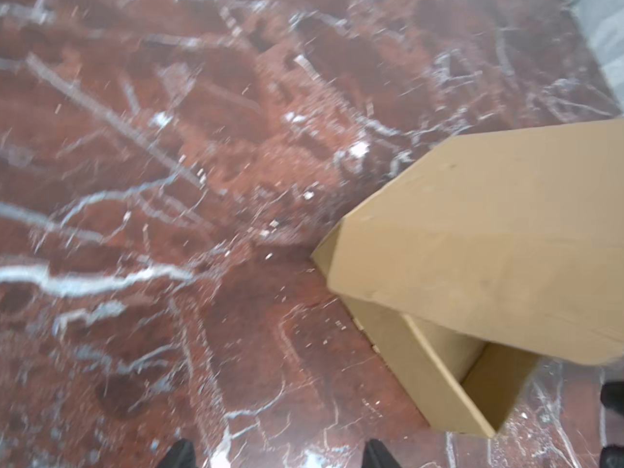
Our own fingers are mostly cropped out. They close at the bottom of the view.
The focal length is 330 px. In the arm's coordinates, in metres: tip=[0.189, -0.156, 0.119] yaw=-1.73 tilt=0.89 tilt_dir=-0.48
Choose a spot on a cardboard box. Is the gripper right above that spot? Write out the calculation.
Cardboard box: at (544, 240)
Spot straight below the gripper: (212, 431)
Gap right in the picture ≈ 0.098 m
Gap up in the picture ≈ 0.068 m
Picture right, in the arm's axes = (cos(yaw), sin(yaw)) = (cos(-1.73), sin(-1.73)) = (-0.159, -0.987)
Picture up, in the arm's axes = (-sin(yaw), cos(yaw)) = (0.987, -0.159)
Move = gap right × picture right + gap up × picture up = 0.098 × (-0.159, -0.987) + 0.068 × (0.987, -0.159) = (0.052, -0.108) m
Goal = tip + move = (0.189, -0.156) + (0.052, -0.108) = (0.241, -0.264) m
Length of the move = √(0.052² + (-0.108)²) = 0.120 m
Lined up (within 0.02 m)? 0.120 ≥ 0.02, so no
